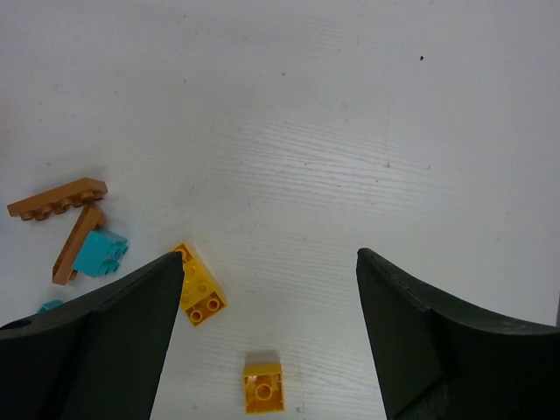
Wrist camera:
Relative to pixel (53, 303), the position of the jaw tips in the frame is higher.
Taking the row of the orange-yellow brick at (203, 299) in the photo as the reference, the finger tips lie above it.
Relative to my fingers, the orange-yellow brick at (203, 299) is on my left.
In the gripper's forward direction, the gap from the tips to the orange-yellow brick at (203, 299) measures 44 millimeters.
